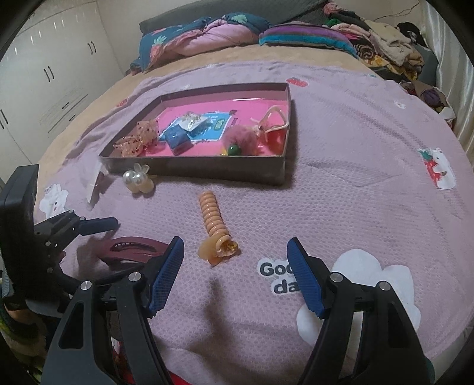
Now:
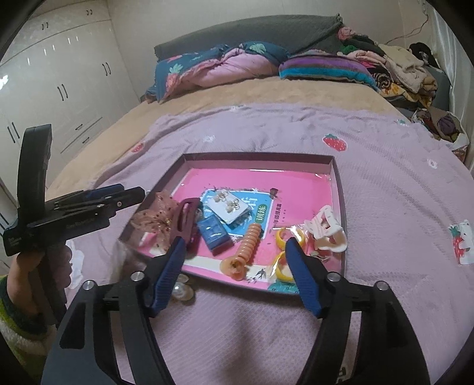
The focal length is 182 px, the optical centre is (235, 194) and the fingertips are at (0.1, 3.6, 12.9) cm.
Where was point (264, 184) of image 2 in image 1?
[225, 108]
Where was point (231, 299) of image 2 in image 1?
[187, 185]
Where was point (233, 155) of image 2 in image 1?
[201, 91]
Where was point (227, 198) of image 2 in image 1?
[191, 115]
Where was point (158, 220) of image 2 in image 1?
[133, 139]
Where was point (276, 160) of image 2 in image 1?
[237, 90]
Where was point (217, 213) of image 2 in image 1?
[182, 127]
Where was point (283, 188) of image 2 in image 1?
[241, 109]
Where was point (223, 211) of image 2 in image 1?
[187, 125]
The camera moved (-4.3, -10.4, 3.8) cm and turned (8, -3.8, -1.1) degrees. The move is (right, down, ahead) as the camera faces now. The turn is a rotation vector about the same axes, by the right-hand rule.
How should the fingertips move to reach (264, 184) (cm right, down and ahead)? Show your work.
Same point in image 1: (225, 108)
Lens distortion: too large to triangulate
Depth ≈ 30.9 cm
Right of the camera = (x - centre x) × depth / focal length = (264 - 235) × 30.9 / 182 = 4.9 cm
Down from the camera = (y - centre y) × depth / focal length = (184 - 194) × 30.9 / 182 = -1.7 cm
From the fingertips = (right, down, depth) - fingertips = (4.9, -1.7, 30.9) - (0.1, 3.6, 12.9) = (4.8, -5.3, 18.0) cm
Between the fingers? no
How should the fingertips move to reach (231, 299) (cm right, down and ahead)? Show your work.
Same point in image 1: (187, 185)
Lens distortion: too large to triangulate
Depth ≈ 18.6 cm
Right of the camera ≈ -0.5 cm
Down from the camera ≈ 12.1 cm
From the fingertips = (right, down, depth) - fingertips = (-0.5, 12.1, 18.6) - (0.1, 3.6, 12.9) = (-0.6, 8.5, 5.7) cm
Between the fingers? no
